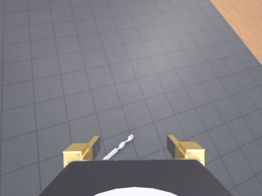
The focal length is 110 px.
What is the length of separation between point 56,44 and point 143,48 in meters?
0.228

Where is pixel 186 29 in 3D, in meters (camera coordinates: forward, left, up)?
(0.367, -0.182, 0.226)

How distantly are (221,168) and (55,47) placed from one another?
1.538ft

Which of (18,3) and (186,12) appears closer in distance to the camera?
(18,3)

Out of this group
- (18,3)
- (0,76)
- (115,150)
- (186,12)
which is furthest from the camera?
(186,12)

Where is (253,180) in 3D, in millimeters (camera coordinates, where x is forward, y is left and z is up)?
(233, -254, -171)

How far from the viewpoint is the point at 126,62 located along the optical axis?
29.7 cm

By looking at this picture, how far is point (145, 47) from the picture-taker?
0.321 metres

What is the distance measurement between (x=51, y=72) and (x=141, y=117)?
23.2 centimetres

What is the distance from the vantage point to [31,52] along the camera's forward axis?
0.276 metres

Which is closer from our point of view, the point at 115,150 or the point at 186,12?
the point at 115,150

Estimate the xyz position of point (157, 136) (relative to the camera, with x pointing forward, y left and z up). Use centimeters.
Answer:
(24.2, -5.7, -8.2)

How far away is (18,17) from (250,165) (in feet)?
2.206

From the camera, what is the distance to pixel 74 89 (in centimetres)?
25.6

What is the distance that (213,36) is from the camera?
1.216 feet

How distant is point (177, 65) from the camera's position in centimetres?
31.2

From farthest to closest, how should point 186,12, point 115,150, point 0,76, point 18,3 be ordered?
point 186,12 > point 18,3 > point 0,76 > point 115,150

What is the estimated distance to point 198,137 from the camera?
250 mm

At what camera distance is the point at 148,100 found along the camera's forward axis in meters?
0.267

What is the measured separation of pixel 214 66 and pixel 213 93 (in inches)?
3.65

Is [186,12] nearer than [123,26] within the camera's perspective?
No

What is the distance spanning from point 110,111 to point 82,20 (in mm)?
282

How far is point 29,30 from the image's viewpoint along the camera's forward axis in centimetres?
29.6
